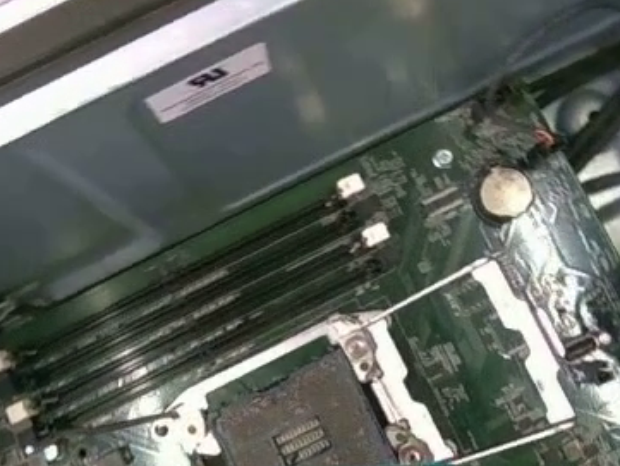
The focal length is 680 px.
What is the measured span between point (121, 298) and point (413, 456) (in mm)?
129

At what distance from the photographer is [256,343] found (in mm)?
263

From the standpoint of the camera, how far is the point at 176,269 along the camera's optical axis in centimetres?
27.0

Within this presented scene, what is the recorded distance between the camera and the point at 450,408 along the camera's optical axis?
0.843ft

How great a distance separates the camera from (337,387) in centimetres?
25.4

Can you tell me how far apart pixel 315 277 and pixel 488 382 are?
7.9 cm

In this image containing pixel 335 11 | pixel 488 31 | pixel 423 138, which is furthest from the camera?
pixel 423 138

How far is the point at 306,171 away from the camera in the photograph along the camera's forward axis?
26.9 centimetres

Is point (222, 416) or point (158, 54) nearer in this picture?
point (158, 54)

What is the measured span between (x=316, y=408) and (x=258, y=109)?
11.8cm

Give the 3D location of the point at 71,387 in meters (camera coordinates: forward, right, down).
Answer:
(0.260, -0.092, 0.060)

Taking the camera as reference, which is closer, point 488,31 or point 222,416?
point 488,31

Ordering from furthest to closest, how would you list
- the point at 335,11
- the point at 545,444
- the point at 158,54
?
the point at 545,444 → the point at 335,11 → the point at 158,54

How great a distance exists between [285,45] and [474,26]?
0.236 feet

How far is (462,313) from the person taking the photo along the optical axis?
26.4 centimetres

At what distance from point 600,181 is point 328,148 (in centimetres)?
11.6

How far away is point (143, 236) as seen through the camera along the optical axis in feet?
0.819

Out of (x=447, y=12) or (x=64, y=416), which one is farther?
(x=64, y=416)

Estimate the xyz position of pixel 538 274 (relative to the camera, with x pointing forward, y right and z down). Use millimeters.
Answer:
(266, 90, 16)

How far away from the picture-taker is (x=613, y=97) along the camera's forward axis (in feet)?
0.936

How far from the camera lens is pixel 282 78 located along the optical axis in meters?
0.183

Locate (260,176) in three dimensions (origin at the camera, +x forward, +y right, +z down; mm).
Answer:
(250, -18, -20)

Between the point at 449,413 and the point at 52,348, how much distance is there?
15.6cm
